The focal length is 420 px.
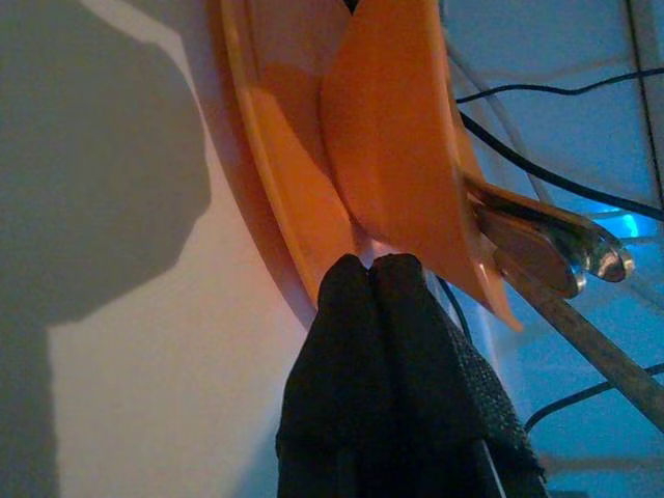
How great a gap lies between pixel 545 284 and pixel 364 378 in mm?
93

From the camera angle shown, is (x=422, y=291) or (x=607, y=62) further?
(x=607, y=62)

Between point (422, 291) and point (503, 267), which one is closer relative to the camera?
point (422, 291)

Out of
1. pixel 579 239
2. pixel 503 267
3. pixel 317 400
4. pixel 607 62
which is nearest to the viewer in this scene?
pixel 317 400

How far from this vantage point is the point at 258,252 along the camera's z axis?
11.9 cm

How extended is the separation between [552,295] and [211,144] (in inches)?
4.29

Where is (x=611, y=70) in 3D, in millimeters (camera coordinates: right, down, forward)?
(221, -145, 331)

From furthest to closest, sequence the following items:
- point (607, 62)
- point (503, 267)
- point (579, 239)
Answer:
1. point (607, 62)
2. point (503, 267)
3. point (579, 239)

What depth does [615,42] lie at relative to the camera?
328 millimetres

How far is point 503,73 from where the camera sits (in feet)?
1.150

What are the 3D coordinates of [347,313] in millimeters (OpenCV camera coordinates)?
(2, 11, 72)

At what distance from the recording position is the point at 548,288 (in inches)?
5.08

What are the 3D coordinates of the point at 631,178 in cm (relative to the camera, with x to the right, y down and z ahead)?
(24.8, -6.0, 34.6)

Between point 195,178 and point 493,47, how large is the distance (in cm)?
33.3

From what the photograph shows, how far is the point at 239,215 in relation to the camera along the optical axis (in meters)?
0.114

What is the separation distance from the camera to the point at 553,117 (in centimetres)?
34.8

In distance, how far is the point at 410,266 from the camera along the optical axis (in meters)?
0.087

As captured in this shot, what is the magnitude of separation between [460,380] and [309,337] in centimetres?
2.6

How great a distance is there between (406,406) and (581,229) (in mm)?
69

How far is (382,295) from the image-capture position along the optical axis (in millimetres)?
79

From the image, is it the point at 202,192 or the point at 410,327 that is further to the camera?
the point at 202,192

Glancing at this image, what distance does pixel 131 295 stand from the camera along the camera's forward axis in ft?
0.270
